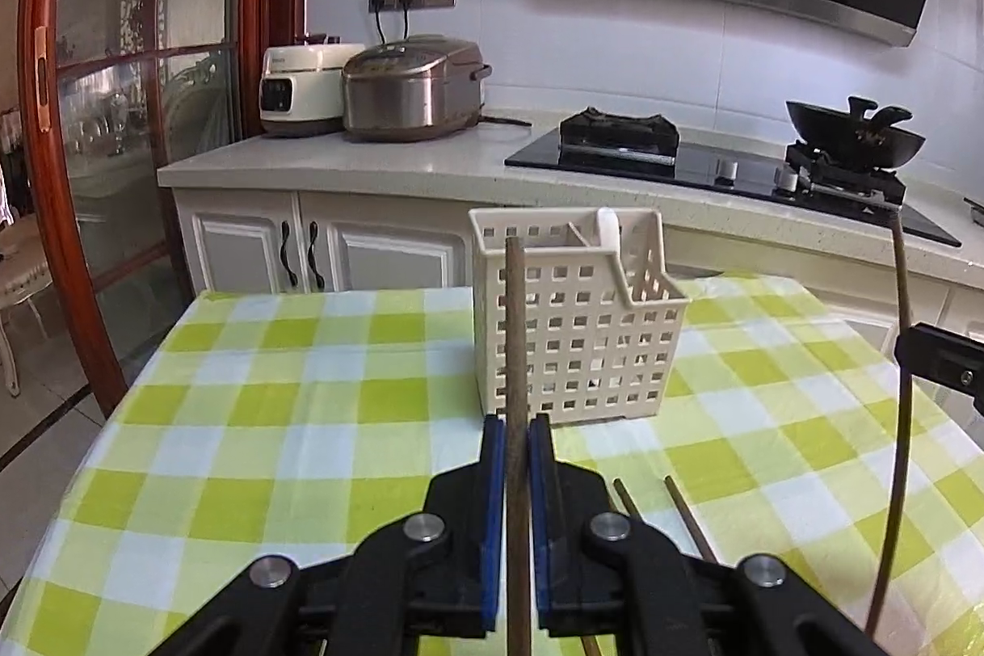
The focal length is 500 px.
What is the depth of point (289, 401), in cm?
38.0
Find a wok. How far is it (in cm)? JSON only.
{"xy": [858, 143], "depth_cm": 68.2}
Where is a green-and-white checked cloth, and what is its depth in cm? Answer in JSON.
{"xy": [283, 424], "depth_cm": 35.4}
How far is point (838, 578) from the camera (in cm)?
23.6
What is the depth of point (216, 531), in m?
0.256
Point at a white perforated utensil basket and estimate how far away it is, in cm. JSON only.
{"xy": [602, 311], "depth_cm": 32.5}
